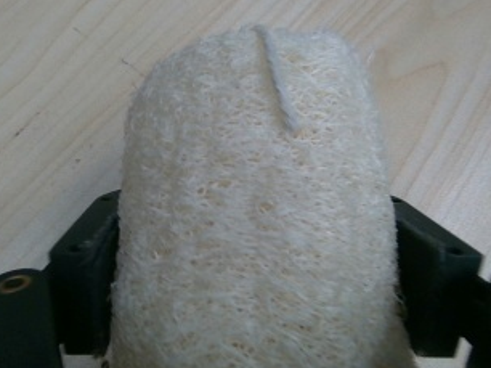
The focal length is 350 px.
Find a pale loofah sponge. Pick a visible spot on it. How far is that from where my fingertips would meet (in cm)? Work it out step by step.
Where the fingertips would meet: pixel (244, 212), depth ≈ 11.4 cm
Pale loofah sponge: pixel (255, 299), depth ≈ 5.0 cm
Ahead = object depth − fingertip depth = 5.0 − 11.4 = -6.4 cm
Right of the fingertips ≈ -0.4 cm
Down from the fingertips ≈ 0.8 cm
Distance = √(ahead² + right² + down²) = √((-6.4)² + (-0.4)² + 0.8²) = 6.5 cm
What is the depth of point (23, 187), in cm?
12.6
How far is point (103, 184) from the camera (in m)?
0.126
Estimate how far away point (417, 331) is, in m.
0.067
